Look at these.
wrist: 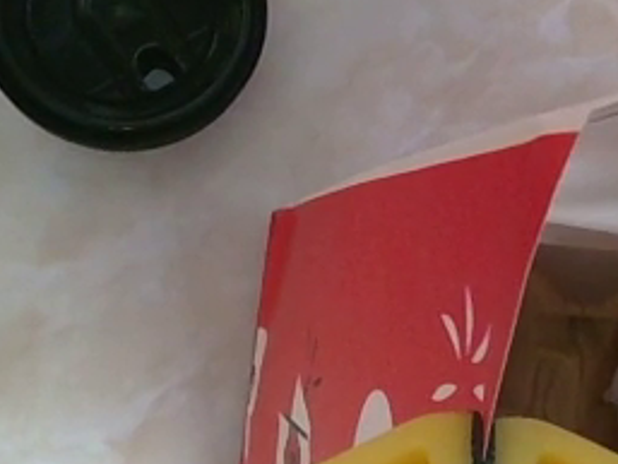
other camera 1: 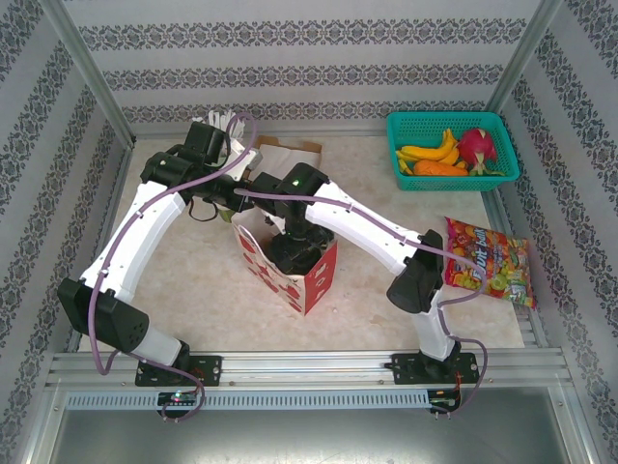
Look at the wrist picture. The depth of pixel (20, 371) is 339 millimeters.
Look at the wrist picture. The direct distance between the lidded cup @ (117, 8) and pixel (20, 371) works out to 124 millimeters.
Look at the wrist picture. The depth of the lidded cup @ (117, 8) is 323 millimeters.
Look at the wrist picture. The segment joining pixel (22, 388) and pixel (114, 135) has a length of 92 millimeters.
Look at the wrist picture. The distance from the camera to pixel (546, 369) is 327 millimeters.
